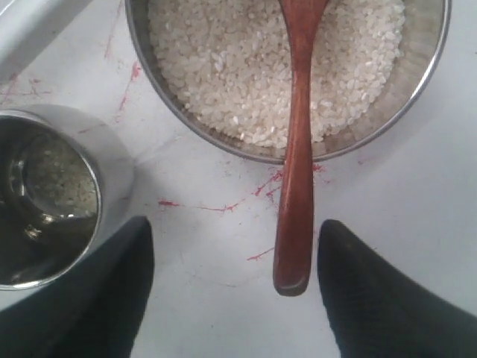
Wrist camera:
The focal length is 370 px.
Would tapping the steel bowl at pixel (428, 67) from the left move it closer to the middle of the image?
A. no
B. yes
A. no
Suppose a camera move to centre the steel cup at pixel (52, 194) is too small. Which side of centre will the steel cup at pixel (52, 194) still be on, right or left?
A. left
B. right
A. left
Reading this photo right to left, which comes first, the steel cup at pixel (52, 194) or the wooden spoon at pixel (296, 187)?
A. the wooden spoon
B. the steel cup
A. the wooden spoon
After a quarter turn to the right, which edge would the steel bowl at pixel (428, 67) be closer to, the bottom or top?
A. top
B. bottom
B. bottom
